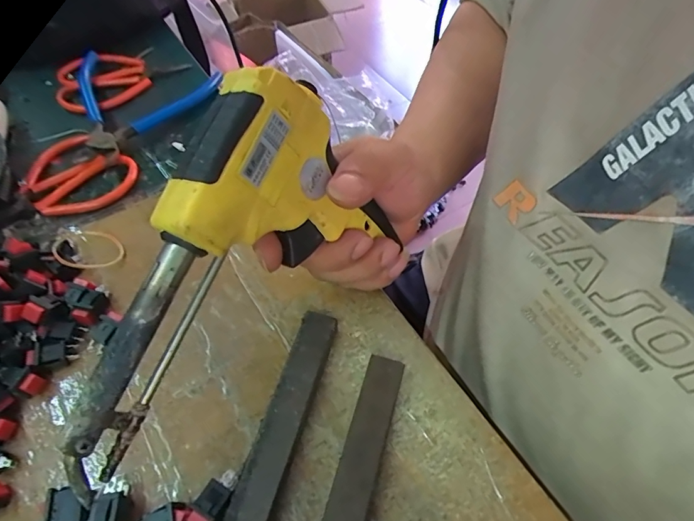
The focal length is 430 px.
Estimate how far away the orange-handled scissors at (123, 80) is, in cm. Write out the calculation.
Opposite edges: (55, 97), (192, 65)
Physical span parallel to the image plane ≈ 13.5 cm
Span in the image = √((192 − 55)² + (97 − 65)²) = 141 px
Distance from the camera = focal length × physical span / span in the image = 430 × 13.5 / 141 = 41.2 cm
